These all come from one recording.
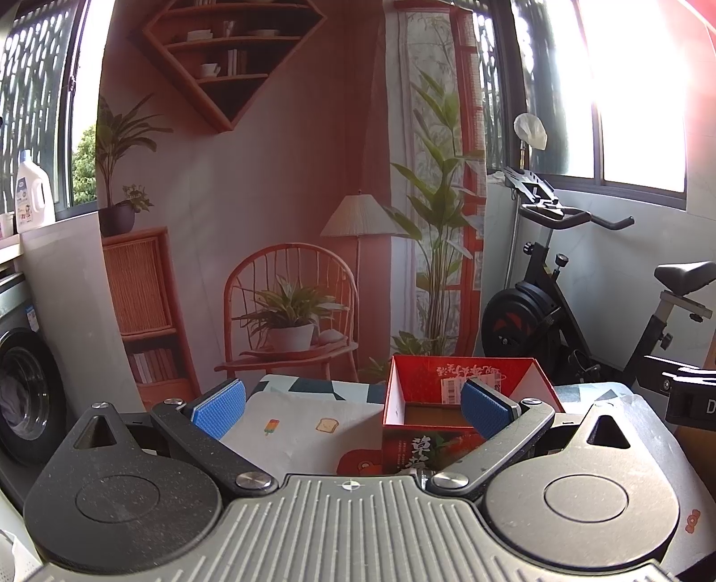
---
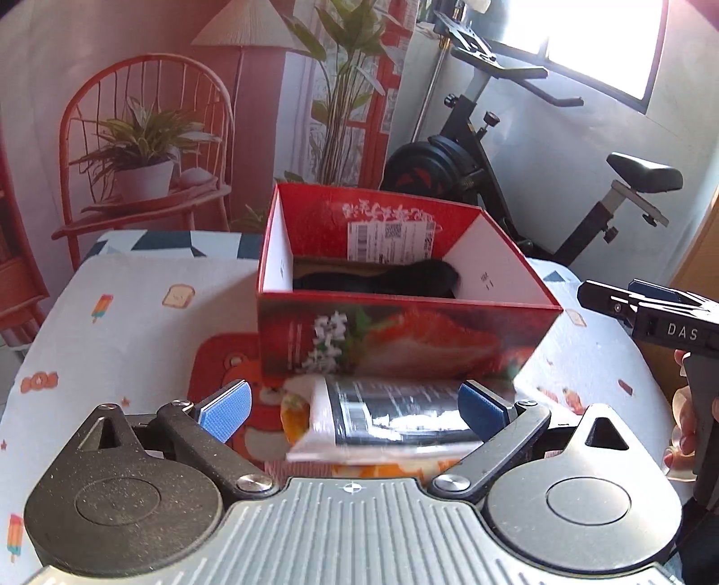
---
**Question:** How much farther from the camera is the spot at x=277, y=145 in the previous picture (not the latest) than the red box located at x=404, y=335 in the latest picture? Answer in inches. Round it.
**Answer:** 21 inches.

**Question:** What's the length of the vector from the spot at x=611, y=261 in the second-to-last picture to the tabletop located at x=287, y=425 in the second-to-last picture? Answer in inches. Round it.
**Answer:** 55 inches.

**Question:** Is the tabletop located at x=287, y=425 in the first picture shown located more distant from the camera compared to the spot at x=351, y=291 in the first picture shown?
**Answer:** No.

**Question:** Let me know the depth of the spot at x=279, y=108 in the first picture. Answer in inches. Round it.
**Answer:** 32 inches.

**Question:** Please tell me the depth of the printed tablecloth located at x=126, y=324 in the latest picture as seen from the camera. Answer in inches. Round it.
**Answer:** 14 inches.

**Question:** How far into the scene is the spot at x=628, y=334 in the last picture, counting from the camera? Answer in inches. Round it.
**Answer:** 21 inches.

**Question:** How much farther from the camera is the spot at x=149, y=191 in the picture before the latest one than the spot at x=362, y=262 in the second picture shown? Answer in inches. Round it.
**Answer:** 9 inches.

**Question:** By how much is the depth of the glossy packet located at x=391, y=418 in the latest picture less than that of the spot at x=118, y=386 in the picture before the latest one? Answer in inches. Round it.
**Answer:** 33 inches.

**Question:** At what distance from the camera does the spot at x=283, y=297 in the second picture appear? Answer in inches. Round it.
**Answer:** 10 inches.

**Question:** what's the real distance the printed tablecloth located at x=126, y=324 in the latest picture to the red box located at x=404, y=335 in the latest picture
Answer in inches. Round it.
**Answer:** 14 inches.

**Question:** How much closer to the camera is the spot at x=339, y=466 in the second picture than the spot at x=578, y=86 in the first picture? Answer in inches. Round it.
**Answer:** 38 inches.

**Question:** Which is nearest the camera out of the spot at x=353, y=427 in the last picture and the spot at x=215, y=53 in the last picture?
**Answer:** The spot at x=353, y=427 in the last picture.

